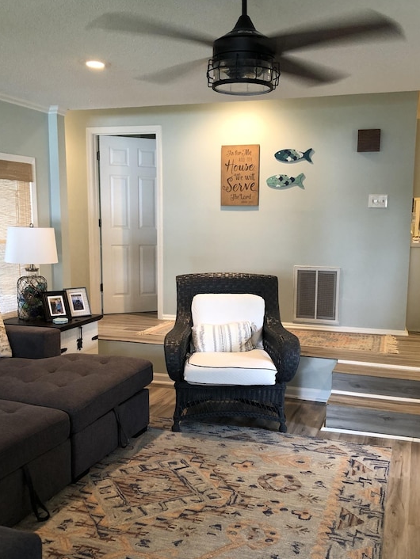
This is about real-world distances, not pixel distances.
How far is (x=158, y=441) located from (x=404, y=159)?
10.9ft

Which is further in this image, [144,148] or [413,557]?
[144,148]

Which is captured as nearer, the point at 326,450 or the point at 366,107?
the point at 326,450

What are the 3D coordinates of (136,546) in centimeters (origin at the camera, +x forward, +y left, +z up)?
(230, 31, -113)

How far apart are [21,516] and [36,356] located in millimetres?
1364

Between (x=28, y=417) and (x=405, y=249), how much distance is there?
12.3 feet

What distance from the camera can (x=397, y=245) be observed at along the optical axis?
16.6 feet

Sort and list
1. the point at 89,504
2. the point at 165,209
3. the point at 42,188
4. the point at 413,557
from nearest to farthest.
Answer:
1. the point at 413,557
2. the point at 89,504
3. the point at 42,188
4. the point at 165,209

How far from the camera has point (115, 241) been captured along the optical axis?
6214mm

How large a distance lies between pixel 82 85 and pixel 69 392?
7.50ft

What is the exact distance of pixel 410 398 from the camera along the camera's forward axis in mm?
3738

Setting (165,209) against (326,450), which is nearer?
(326,450)

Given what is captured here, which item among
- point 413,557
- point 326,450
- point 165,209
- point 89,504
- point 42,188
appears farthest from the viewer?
point 165,209

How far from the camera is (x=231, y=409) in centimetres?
368

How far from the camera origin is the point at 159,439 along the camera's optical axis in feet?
11.3

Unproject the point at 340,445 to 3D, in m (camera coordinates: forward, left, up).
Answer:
(3.40, -0.82, -1.04)

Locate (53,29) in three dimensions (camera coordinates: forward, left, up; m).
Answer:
(2.85, 0.79, 1.26)

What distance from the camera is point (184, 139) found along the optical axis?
563 cm

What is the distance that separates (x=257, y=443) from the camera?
3411 millimetres

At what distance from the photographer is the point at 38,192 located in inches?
187

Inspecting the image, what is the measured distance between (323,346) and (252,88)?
104 inches

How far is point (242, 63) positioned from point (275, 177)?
3128mm

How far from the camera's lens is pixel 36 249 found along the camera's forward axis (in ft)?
13.3
